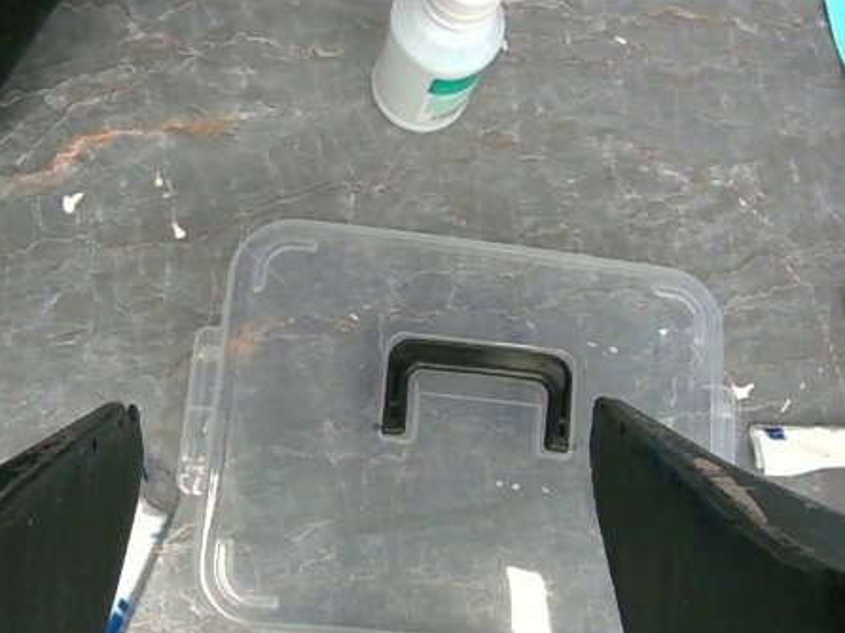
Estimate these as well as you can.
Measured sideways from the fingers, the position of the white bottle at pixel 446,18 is three centimetres right.
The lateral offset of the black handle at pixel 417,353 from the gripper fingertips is two centimetres right.
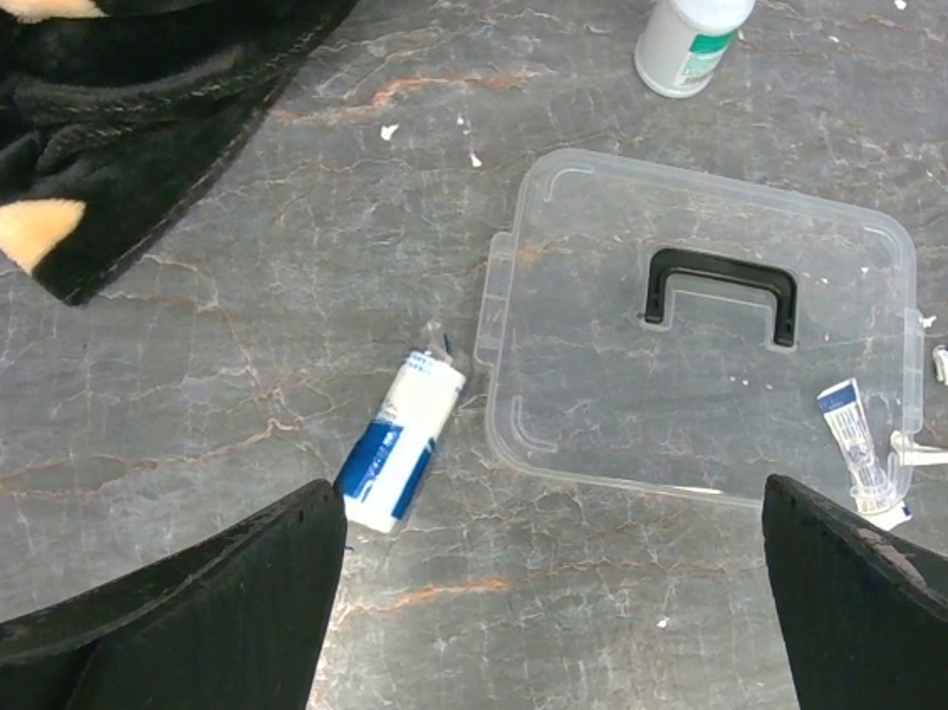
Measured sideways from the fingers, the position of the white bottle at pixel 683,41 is seven centimetres right.
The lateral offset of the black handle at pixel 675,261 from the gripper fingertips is six centimetres right.
